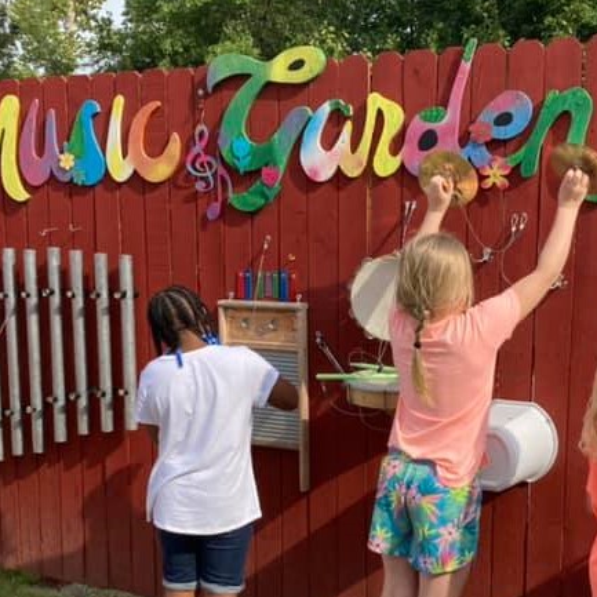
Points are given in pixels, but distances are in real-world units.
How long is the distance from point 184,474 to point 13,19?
28422 mm

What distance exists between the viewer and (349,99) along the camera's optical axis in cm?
404

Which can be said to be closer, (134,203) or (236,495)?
(236,495)

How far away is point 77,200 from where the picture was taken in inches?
188

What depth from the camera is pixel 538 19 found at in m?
24.1

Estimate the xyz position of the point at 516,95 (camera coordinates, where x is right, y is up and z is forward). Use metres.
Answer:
(0.79, 0.74, 3.71)

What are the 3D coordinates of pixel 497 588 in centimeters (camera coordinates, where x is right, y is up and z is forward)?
(77, -113, 394)

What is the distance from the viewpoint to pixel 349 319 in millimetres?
4123

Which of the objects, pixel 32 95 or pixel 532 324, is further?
pixel 32 95

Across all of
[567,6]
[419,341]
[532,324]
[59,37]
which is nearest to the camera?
[419,341]

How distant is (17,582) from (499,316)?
319 cm

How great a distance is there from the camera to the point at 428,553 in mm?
3232

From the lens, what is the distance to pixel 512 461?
3.45 meters

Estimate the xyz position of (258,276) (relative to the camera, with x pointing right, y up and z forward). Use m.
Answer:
(-0.17, 0.09, 4.31)

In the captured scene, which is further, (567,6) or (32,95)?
(567,6)

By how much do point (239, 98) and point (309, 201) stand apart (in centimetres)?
54

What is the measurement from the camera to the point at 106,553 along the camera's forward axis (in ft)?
15.9

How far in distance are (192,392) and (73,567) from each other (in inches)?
75.9

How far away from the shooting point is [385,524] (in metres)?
3.33

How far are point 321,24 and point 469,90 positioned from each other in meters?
23.4

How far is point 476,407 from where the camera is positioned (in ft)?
10.6

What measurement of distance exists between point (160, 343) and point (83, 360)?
45.2 inches

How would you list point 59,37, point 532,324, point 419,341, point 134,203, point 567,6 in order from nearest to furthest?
point 419,341 < point 532,324 < point 134,203 < point 567,6 < point 59,37
